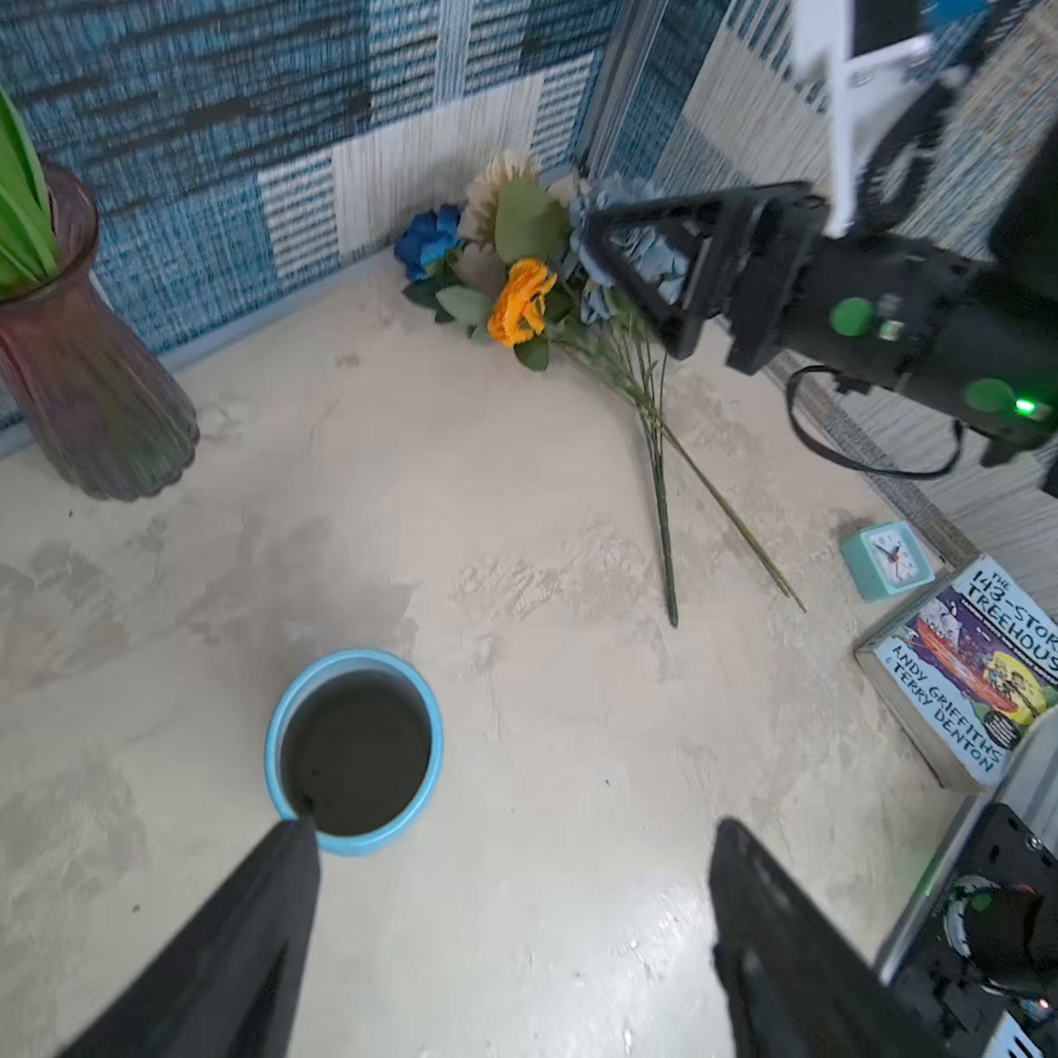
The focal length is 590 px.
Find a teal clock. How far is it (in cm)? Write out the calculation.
Position in the image: (890, 567)
Edges: (852, 575), (920, 546)
Size in the image = sqrt((920 - 852)**2 + (575 - 546)**2) = 74 px
Physical size ~ 7.6 cm
Depth = focal length * physical size / size in the image = 590 * 7.6 / 74 = 60.6 cm
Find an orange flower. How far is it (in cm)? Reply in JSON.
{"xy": [515, 324], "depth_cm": 53.7}
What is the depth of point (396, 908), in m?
0.404
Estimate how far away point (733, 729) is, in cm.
50.0
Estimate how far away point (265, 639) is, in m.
0.451
